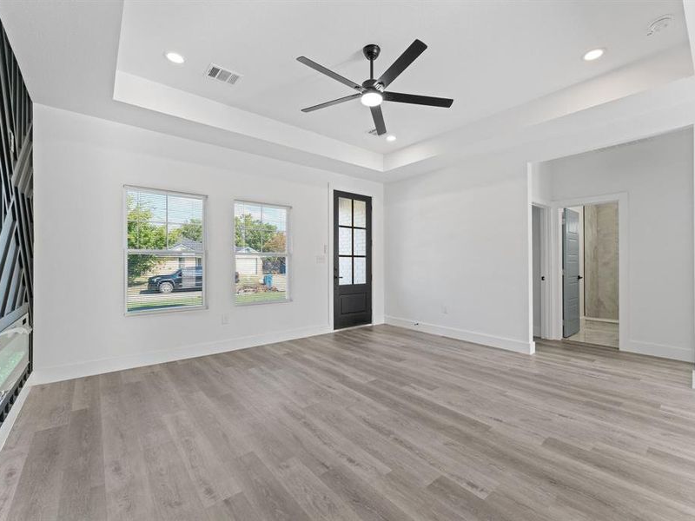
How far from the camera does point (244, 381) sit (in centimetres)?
342

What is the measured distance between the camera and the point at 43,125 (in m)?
3.49

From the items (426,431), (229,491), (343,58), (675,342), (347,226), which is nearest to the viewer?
(229,491)

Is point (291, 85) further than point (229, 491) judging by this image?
Yes

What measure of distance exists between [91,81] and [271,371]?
317cm

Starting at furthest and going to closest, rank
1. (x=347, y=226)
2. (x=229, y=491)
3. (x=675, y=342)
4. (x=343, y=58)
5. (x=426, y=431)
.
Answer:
(x=347, y=226) → (x=675, y=342) → (x=343, y=58) → (x=426, y=431) → (x=229, y=491)

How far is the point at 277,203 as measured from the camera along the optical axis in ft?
16.7

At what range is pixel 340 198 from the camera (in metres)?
5.89

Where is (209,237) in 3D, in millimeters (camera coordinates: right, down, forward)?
(-1793, -302, 4481)

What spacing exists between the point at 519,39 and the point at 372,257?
416 centimetres

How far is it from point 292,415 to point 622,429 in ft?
7.90

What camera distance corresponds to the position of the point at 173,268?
4.25 metres

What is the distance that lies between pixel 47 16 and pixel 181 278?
108 inches

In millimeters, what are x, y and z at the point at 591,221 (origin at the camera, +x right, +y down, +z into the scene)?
(5304, -840, 6997)

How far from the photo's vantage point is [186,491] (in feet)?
5.91

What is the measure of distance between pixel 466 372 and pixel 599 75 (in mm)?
3235

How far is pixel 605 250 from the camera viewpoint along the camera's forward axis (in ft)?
22.3

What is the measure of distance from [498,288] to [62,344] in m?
5.12

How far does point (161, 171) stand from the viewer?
13.6 feet

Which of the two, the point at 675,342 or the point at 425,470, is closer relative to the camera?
the point at 425,470

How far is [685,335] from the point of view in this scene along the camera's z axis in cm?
381

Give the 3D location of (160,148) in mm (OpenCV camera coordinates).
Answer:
(-2224, -1344, 4112)

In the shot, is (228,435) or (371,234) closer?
(228,435)
